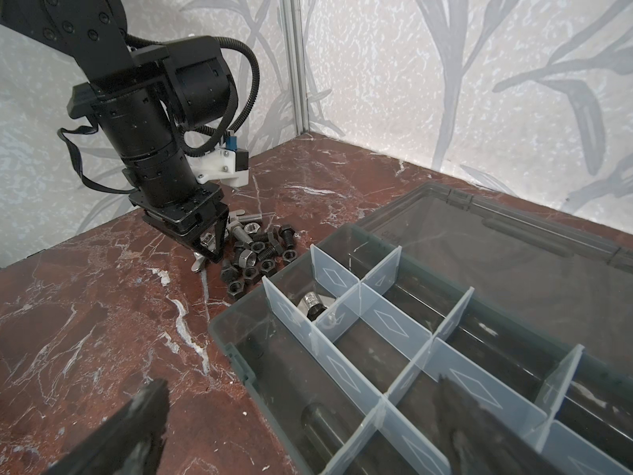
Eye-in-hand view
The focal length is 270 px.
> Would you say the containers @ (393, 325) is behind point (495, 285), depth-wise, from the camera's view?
No
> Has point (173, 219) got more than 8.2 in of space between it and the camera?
Yes
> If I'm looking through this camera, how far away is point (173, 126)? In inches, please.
It's 10.1 in away.
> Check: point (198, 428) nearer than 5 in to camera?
No
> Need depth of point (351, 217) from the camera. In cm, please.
Point (351, 217) sits about 42.6 cm away.
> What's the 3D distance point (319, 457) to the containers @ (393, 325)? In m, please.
Somewhere around 0.115 m.
